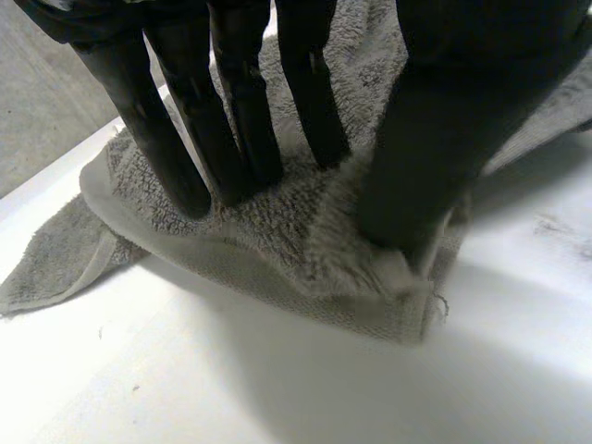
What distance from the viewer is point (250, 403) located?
0.387 feet

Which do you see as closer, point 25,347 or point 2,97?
point 25,347

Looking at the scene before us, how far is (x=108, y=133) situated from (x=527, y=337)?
23.32 inches

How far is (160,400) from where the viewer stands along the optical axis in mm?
128

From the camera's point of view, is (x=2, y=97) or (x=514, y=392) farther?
(x=2, y=97)

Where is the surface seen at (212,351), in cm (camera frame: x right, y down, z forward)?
(-3.2, 4.8, 13.7)

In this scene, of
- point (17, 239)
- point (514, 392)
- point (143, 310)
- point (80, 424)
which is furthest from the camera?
point (17, 239)

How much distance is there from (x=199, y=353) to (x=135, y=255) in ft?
0.298

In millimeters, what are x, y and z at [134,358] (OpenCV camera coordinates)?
(-67, 55, 149)

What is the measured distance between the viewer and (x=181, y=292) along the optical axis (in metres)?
0.168

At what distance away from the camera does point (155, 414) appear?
0.408 feet

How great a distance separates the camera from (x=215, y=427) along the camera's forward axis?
0.114 metres

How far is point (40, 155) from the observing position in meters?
0.562

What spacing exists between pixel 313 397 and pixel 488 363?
2.17 inches

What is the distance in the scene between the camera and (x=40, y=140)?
558 millimetres

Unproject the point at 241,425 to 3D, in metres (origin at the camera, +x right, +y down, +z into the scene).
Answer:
(-0.017, 0.063, 0.113)

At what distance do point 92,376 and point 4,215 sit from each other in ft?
1.358

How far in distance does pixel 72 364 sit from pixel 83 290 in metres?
0.052

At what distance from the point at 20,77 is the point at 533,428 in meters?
0.690

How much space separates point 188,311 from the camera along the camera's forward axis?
158 millimetres

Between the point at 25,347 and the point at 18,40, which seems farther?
the point at 18,40

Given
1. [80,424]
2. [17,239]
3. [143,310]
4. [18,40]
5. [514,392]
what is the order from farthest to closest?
[18,40]
[17,239]
[143,310]
[80,424]
[514,392]

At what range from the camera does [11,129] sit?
53.3 centimetres
